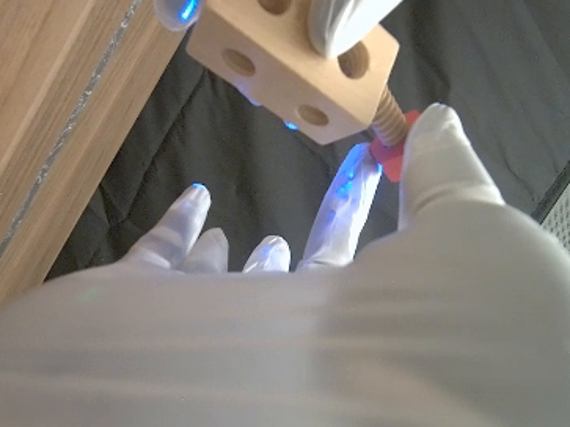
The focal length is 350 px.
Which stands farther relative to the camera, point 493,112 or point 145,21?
point 493,112

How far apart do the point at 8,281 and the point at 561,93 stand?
3.487ft

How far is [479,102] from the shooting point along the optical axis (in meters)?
0.77

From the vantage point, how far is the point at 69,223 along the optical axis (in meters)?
0.53

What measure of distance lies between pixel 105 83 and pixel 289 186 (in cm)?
36.6

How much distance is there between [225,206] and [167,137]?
0.15 metres

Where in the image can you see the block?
(288, 51)

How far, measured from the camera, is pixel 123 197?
1.933ft

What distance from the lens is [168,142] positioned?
1.955 feet

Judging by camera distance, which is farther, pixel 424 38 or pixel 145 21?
pixel 424 38

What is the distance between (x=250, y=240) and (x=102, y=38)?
1.362ft

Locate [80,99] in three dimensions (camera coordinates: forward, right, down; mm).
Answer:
(322, -189, -96)

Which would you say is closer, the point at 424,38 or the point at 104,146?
the point at 104,146

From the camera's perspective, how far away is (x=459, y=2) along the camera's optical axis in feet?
2.36

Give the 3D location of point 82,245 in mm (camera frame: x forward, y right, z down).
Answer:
(580, -350, 52)

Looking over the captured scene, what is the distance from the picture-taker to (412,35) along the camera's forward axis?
0.70 meters

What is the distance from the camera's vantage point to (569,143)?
839mm

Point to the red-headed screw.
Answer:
[394,135]

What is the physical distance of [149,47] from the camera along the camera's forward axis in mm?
432
